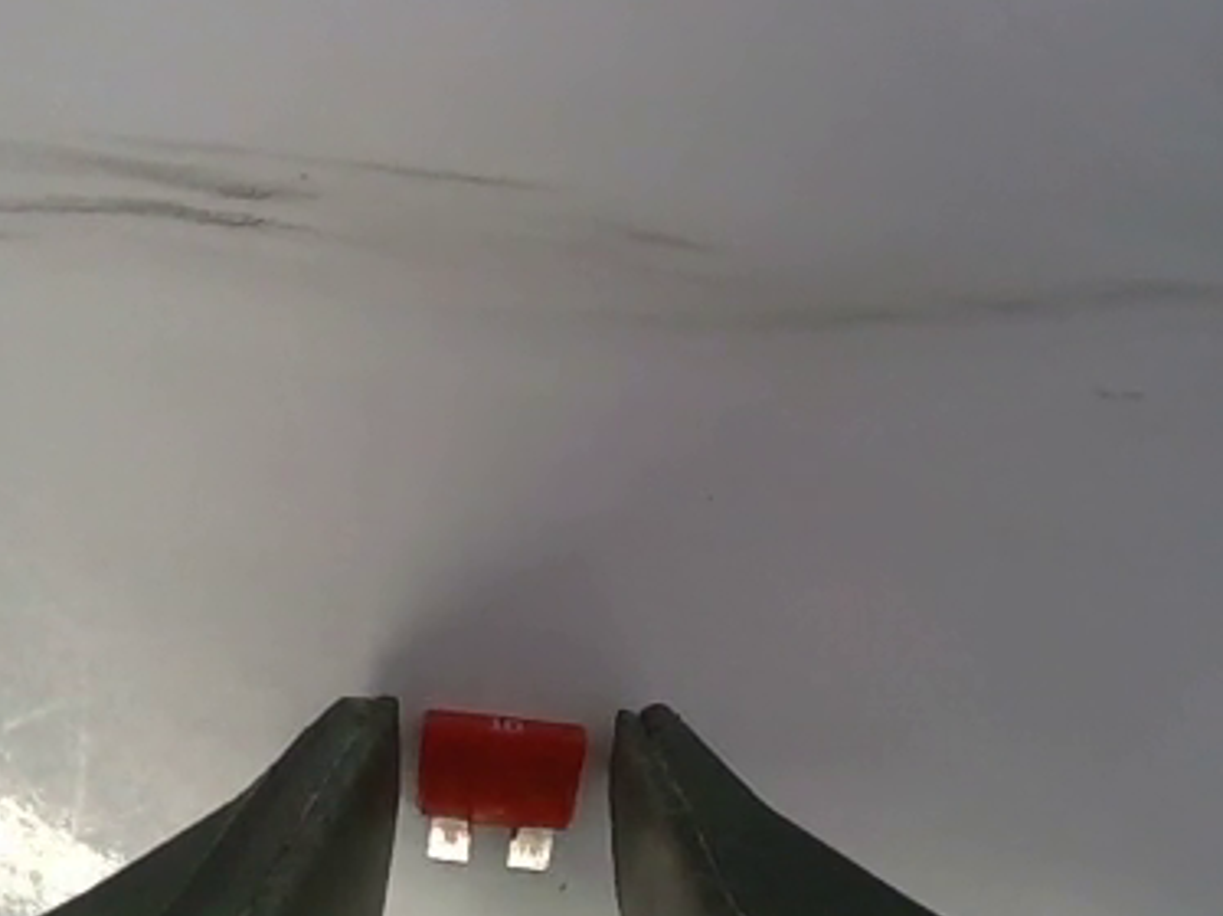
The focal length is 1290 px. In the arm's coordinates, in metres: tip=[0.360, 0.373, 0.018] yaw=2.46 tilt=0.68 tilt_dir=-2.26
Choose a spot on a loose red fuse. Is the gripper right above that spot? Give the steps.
Loose red fuse: pixel (501, 760)
Where the gripper would land: (477, 729)
Offset right in the image ~ 0.003 m
Offset up in the image ~ -0.004 m
Image right, in the arm's axes = (cos(yaw), sin(yaw)) = (cos(2.46), sin(2.46)) = (-0.777, 0.630)
Image up, in the arm's axes = (-sin(yaw), cos(yaw)) = (-0.630, -0.777)
Move = offset right * image right + offset up * image up = 0.003 * (-0.777, 0.630) + (-0.004) * (-0.630, -0.777) = (0.000, 0.005) m
New position = tip + move = (0.360, 0.373) + (0.000, 0.005) = (0.360, 0.378) m
Distance to move = sqrt(0.000**2 + 0.005**2) = 0.005 m
Lined up (within 0.02 m)? 0.005 < 0.02, so yes
